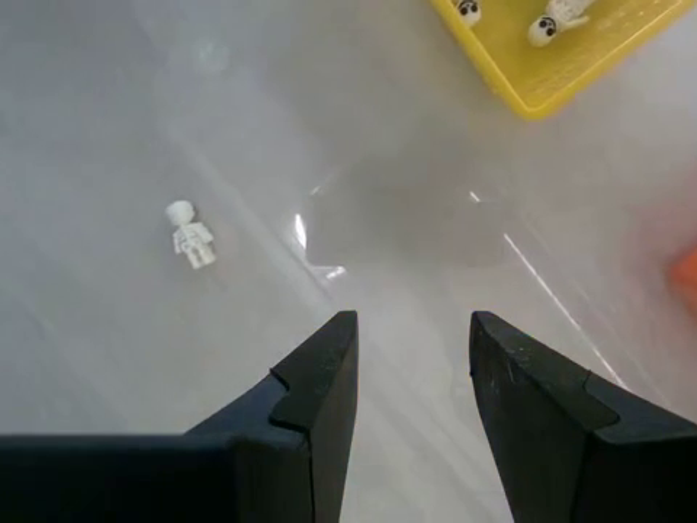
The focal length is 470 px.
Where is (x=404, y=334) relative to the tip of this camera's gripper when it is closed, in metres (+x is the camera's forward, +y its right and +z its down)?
(0.139, 0.011, 0.020)

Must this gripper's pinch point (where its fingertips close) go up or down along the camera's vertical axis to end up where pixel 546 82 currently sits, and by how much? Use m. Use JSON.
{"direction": "up", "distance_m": 0.094}

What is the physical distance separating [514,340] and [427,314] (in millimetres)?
156

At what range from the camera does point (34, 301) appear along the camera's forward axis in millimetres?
264

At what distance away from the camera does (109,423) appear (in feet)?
0.890

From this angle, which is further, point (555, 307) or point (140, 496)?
point (555, 307)

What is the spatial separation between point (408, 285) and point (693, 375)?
158 mm

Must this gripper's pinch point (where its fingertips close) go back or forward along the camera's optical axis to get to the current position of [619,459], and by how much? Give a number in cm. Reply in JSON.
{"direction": "back", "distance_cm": 5.4}

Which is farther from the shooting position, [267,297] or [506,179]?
[267,297]

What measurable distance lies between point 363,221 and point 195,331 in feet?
0.353

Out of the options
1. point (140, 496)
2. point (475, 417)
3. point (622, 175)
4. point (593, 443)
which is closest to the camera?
point (140, 496)

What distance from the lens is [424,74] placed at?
8.88 inches

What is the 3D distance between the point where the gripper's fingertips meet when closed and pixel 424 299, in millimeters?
136

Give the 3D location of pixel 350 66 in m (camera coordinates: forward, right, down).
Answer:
(0.228, 0.001, -0.095)

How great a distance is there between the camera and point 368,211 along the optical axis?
23.9 centimetres

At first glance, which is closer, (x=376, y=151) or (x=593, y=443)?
(x=593, y=443)

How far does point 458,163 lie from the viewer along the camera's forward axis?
0.230m

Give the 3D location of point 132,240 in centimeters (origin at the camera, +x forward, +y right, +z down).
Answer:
(25.3, -11.1, -1.1)

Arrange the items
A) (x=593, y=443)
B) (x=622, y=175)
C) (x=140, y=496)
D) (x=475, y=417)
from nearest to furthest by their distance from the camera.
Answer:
(x=140, y=496), (x=593, y=443), (x=622, y=175), (x=475, y=417)

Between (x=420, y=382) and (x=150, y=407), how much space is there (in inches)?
5.86

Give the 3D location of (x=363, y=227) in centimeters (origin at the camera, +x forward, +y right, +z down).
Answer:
(24.0, 0.8, -1.7)

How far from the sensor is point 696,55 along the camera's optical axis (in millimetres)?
211

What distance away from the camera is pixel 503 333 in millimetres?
93

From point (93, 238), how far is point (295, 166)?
113mm

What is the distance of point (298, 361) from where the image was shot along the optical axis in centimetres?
8.1

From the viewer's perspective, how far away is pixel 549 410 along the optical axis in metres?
0.070

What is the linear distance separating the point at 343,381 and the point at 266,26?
0.672ft
